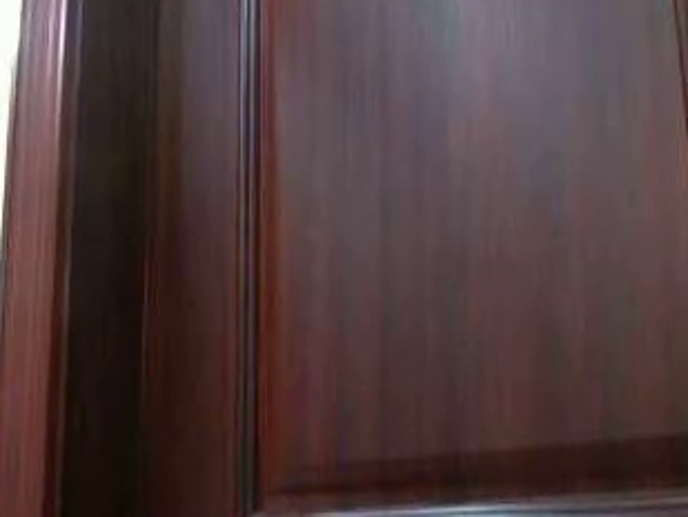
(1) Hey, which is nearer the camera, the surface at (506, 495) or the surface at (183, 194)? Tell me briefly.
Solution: Closer: the surface at (506, 495)
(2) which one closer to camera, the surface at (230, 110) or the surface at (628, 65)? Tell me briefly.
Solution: Should be the surface at (628, 65).
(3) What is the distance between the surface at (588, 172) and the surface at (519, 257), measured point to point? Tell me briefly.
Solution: That's roughly 71 mm.
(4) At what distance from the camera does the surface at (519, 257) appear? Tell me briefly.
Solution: It's 573 mm away.
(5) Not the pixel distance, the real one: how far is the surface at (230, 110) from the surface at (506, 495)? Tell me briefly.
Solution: roughly 398 mm
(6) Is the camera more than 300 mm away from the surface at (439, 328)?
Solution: yes
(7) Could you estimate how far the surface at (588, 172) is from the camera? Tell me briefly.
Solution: About 558 mm from the camera.
